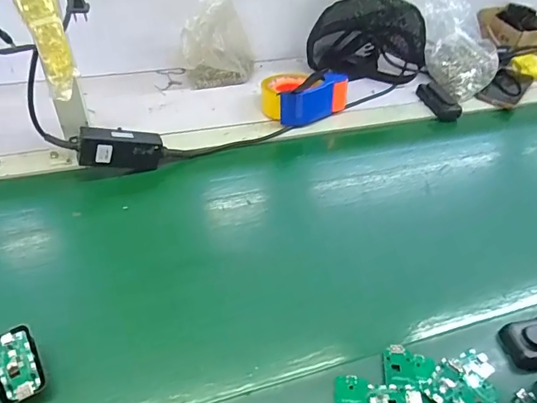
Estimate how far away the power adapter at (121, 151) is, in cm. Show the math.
Opposite edges: (78, 145), (163, 154)
Physical size ≈ 12.5 cm
Size in the image = √((163 − 78)² + (154 − 145)²) = 85 px
Focal length ≈ 430 px
Distance from the camera = focal length × physical size / size in the image = 430 × 12.5 / 85 = 63.2 cm
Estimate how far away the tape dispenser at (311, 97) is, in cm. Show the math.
Opposite edges: (261, 101), (346, 97)
Physical size ≈ 15.7 cm
Size in the image = √((346 − 261)² + (101 − 97)²) = 85 px
Distance from the camera = focal length × physical size / size in the image = 430 × 15.7 / 85 = 79.4 cm
